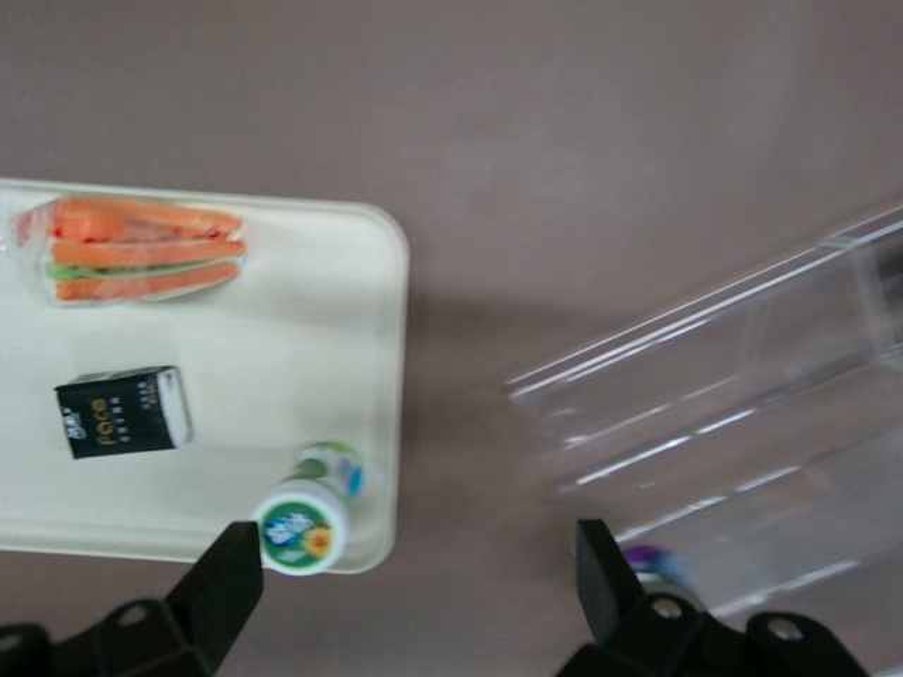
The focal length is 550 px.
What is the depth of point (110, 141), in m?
0.357
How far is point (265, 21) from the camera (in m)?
0.342
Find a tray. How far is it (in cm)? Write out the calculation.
Pixel: (287, 351)
Edge pixels: (183, 560), (208, 193)
Apparent span = √((208 − 183)² + (560 − 193)²) = 368 px
Real span ≈ 27.3 cm
Depth = focal length × real span ÷ apparent span = 550 × 27.3 ÷ 368 = 40.8 cm
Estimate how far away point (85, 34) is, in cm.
34.4
